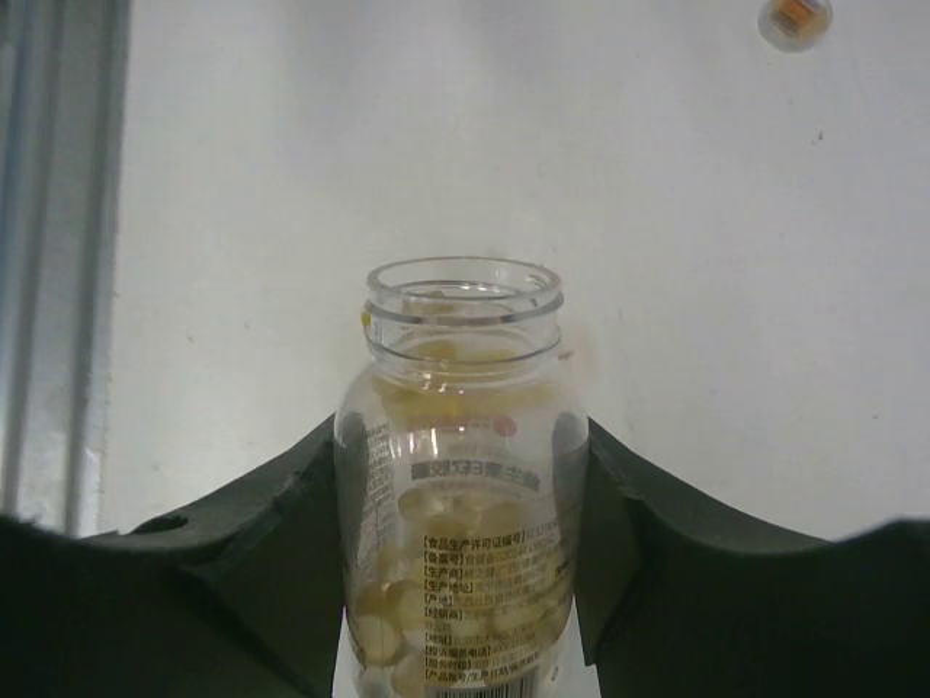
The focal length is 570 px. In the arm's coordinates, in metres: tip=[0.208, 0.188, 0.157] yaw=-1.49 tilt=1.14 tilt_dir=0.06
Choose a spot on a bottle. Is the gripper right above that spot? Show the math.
Bottle: at (462, 422)
Going straight down, the gripper lands at: (461, 420)
Error right in the picture: about -0.002 m
Error up in the picture: about -0.008 m
Picture right, in the arm's axes = (cos(yaw), sin(yaw)) = (cos(-1.49), sin(-1.49)) = (0.081, -0.997)
Picture up, in the arm's axes = (-sin(yaw), cos(yaw)) = (0.997, 0.081)
Move = error right * picture right + error up * picture up = -0.002 * (0.081, -0.997) + (-0.008) * (0.997, 0.081) = (-0.008, 0.001) m
Goal = tip + move = (0.208, 0.188) + (-0.008, 0.001) = (0.200, 0.189) m
Length of the move = sqrt((-0.008)^2 + 0.001^2) = 0.008 m
Lined up (within 0.02 m)? 0.008 < 0.02, so yes
